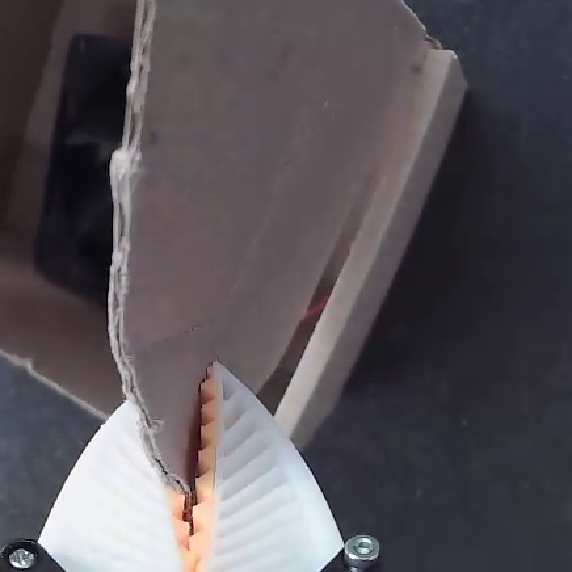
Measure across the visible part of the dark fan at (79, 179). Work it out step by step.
True size ≈ 9.8 cm
Edge pixels: (69, 289), (94, 36)
Size in pixels = sqrt((94 - 69)^2 + (289 - 36)^2) = 254 px
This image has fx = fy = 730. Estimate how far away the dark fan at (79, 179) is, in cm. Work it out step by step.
Depth = focal length * true size / size in pixels = 730 * 9.8 / 254 = 28.2 cm
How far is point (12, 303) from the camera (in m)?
0.25
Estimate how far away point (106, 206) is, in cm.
27.0
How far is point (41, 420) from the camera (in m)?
0.33
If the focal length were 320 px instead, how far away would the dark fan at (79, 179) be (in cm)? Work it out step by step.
Depth = focal length * true size / size in pixels = 320 * 9.8 / 254 = 12.3 cm
